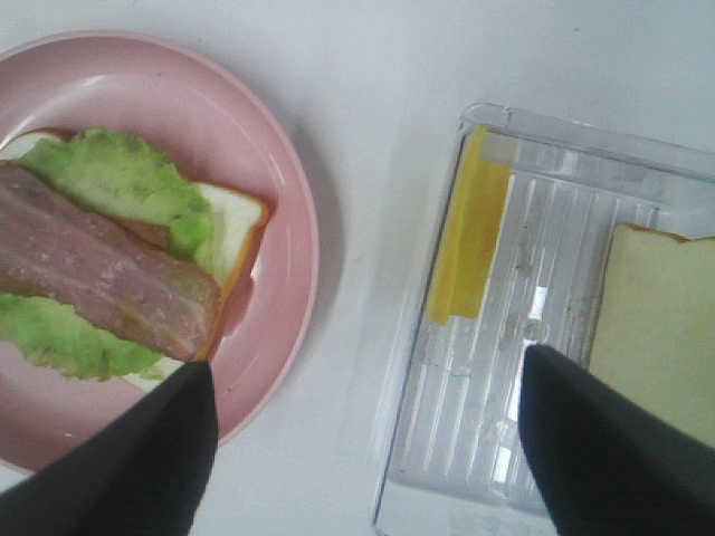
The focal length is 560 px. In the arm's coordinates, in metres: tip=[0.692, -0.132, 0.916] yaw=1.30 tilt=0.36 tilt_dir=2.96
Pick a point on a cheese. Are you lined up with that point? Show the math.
Cheese: at (469, 239)
Where the gripper would land: (361, 305)
Offset right in the picture ≈ 0.053 m
Offset up in the picture ≈ 0.034 m
Picture right, in the arm's axes = (cos(yaw), sin(yaw)) = (cos(1.30), sin(1.30)) = (0.267, 0.964)
Picture up, in the arm's axes = (-sin(yaw), cos(yaw)) = (-0.964, 0.267)
Move = offset right × picture right + offset up × picture up = 0.053 × (0.267, 0.964) + 0.034 × (-0.964, 0.267) = (-0.019, 0.060) m
New position = tip + move = (0.692, -0.132) + (-0.019, 0.060) = (0.673, -0.072) m
Length of the move = √((-0.019)² + 0.060²) = 0.063 m
Lined up (within 0.02 m)? 0.063 ≥ 0.02, so no
